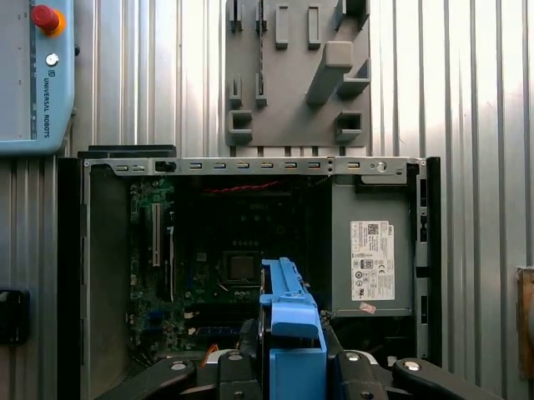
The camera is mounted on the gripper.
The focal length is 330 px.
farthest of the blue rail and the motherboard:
the motherboard
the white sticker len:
3.0 inches
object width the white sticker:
1.7 inches
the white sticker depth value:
12.7 inches
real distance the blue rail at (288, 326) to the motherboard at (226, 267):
13.5 inches
